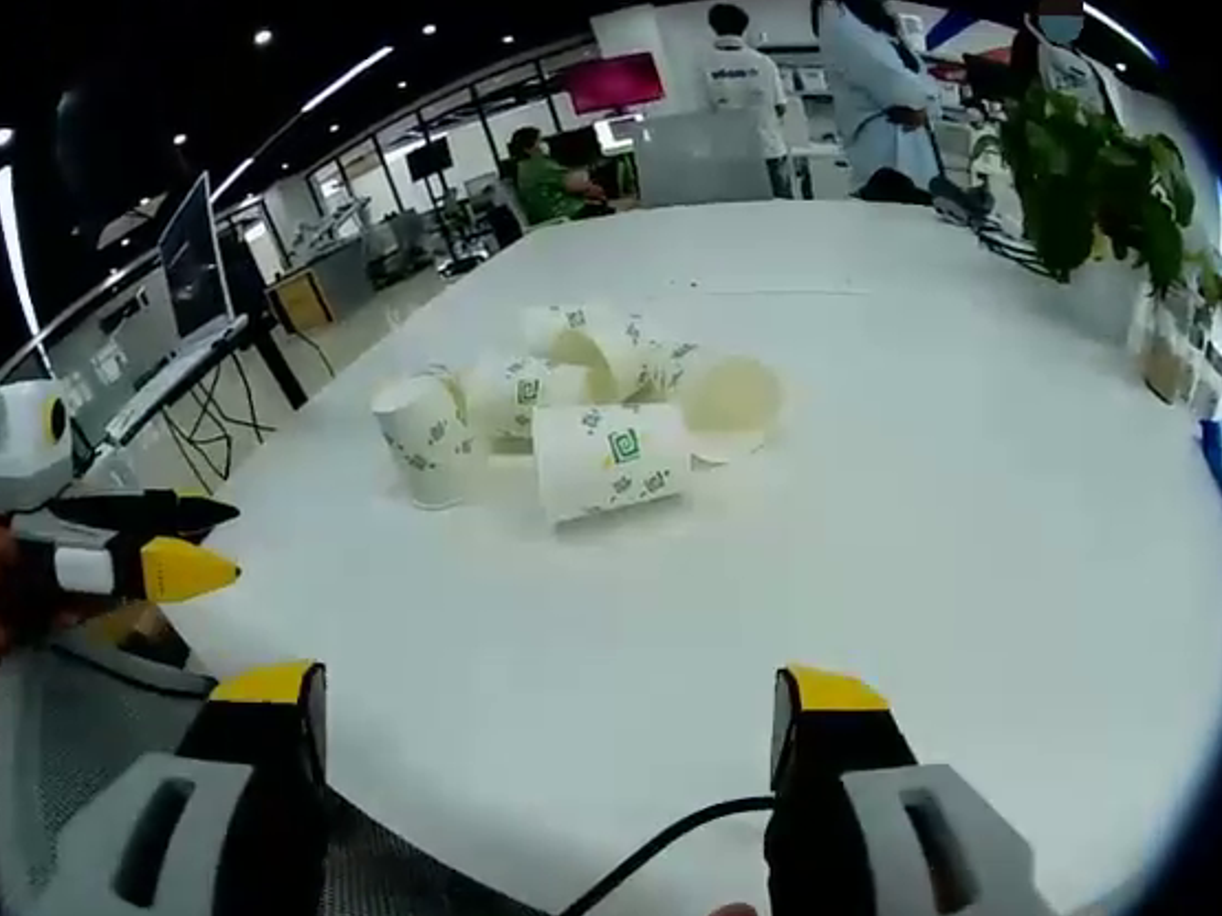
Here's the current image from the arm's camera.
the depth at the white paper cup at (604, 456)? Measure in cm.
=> I'd estimate 24.6 cm.
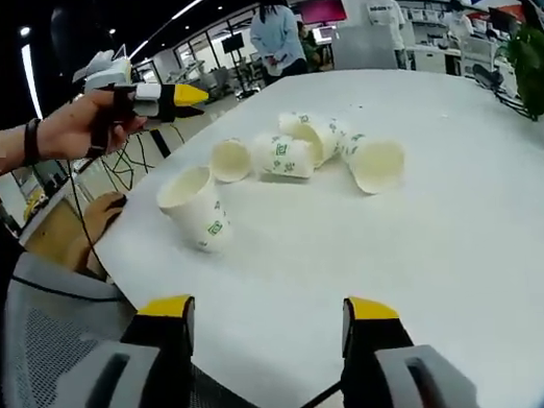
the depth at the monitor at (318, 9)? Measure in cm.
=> I'd estimate 195.7 cm.
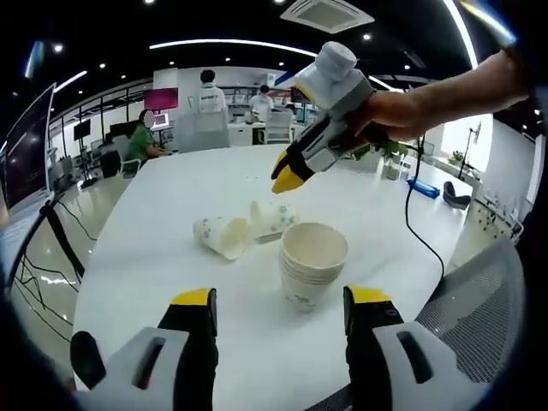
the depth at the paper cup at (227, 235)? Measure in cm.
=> I'd estimate 28.0 cm.
